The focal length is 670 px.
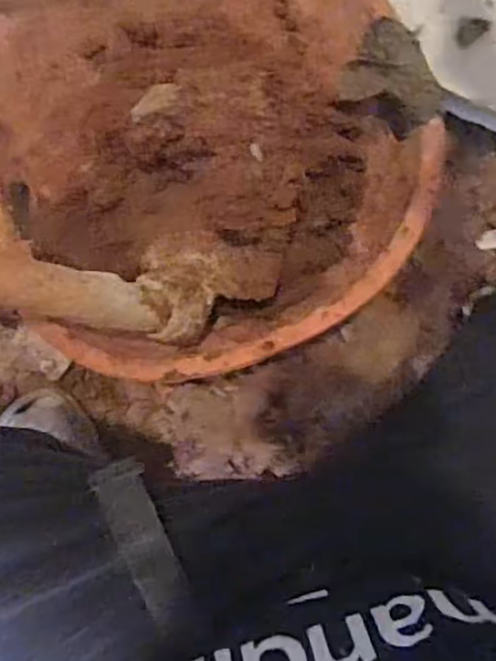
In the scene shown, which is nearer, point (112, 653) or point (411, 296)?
point (112, 653)

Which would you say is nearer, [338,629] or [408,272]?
[338,629]

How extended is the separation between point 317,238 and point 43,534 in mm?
398

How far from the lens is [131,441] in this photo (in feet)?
2.31

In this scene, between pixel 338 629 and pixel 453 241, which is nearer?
pixel 338 629

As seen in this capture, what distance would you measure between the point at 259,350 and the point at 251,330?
0.09 metres

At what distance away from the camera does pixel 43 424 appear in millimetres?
666

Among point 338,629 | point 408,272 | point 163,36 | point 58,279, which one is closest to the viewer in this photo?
point 338,629

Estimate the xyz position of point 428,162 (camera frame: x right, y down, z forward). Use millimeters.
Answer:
(150, -142, 555)

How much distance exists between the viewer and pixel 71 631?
13.30 inches

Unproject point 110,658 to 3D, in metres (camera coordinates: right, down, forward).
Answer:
(-0.070, 0.164, 0.346)

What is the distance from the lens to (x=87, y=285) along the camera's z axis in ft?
1.55

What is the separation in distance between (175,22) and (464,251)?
39.5 cm

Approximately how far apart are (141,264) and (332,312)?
193 millimetres

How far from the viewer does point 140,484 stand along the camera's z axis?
0.35 m

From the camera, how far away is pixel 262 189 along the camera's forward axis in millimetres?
471

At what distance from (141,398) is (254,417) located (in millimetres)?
120

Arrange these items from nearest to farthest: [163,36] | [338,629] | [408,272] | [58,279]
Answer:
[338,629] < [58,279] < [163,36] < [408,272]

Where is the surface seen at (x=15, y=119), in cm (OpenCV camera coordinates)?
(-22.9, -20.9, 63.2)

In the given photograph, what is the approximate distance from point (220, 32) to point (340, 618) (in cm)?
55.7

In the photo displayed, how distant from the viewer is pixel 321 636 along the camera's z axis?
32.2 cm

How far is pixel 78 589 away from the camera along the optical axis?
0.34 m

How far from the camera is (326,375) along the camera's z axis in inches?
27.96
